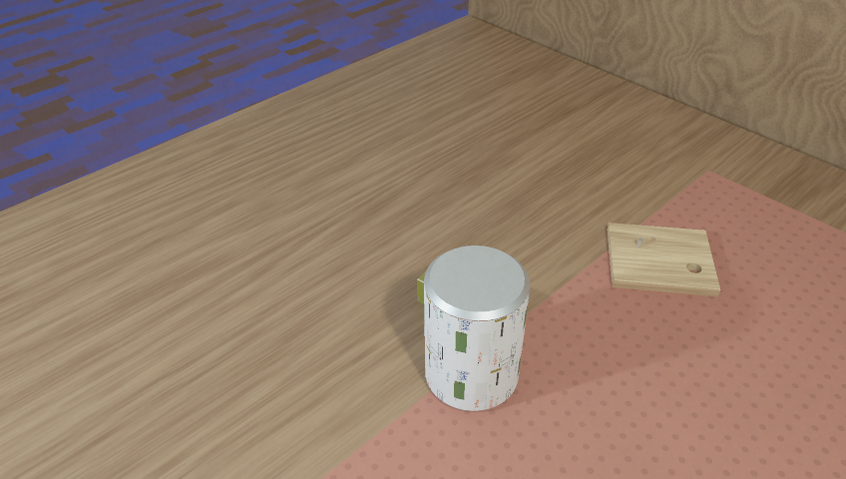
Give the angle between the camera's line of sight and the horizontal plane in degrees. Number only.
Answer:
41
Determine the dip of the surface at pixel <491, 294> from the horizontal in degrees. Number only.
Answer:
0
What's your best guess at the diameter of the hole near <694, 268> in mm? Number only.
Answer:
14
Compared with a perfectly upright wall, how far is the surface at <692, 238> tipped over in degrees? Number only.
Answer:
90
